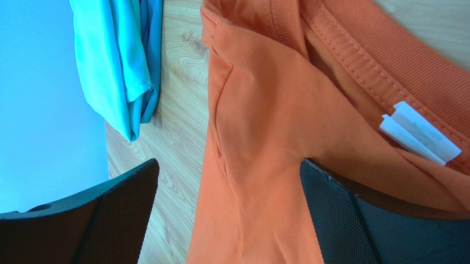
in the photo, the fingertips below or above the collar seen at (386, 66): Below.
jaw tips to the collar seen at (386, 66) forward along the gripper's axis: 11 mm.
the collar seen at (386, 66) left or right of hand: Right.
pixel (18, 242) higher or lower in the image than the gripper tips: Lower.
